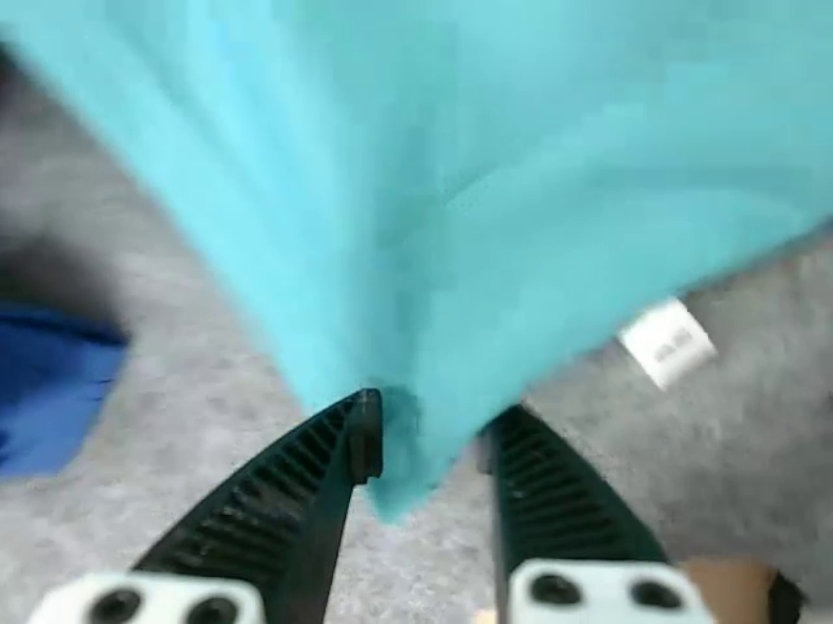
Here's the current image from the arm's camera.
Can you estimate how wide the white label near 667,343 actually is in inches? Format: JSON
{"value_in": 0.6}

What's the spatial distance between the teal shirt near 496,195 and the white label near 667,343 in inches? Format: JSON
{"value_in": 2.0}

